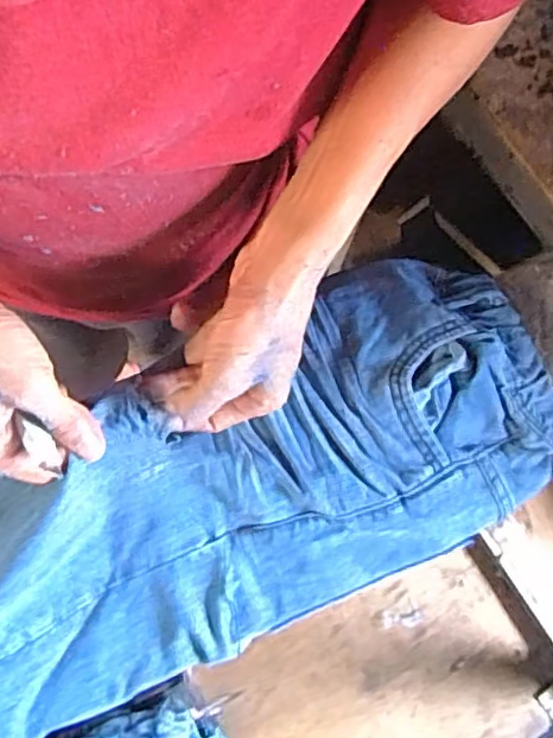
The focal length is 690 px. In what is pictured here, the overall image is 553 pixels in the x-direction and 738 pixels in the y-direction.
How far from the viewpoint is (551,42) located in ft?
2.069

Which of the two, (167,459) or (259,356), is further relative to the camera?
(167,459)

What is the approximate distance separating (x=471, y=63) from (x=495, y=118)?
286mm

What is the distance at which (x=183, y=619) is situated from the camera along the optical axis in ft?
1.490

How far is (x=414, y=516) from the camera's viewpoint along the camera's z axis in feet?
1.508

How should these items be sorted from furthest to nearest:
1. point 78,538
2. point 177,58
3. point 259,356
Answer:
point 78,538
point 259,356
point 177,58

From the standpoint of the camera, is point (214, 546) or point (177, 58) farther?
point (214, 546)

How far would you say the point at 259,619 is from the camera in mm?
467

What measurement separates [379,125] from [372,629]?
1.144 meters

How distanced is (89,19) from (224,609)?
0.352 m

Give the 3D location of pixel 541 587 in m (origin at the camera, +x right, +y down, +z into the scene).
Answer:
(0.474, 0.376, 1.295)

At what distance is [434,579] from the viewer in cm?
133.3

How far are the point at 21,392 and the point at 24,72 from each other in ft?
0.582

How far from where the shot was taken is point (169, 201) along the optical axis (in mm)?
390

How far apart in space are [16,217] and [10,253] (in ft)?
0.138

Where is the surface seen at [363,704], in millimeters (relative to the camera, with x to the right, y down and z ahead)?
(159, 582, 1345)

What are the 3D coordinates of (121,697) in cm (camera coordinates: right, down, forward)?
(-9.3, 19.4, 46.2)

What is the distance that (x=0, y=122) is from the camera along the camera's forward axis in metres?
0.293

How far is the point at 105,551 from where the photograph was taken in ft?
1.467

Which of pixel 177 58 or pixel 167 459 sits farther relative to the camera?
pixel 167 459

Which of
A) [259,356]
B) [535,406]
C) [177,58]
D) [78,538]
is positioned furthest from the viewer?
[535,406]

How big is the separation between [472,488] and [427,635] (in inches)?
37.17

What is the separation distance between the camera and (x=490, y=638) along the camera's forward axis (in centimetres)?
131.2
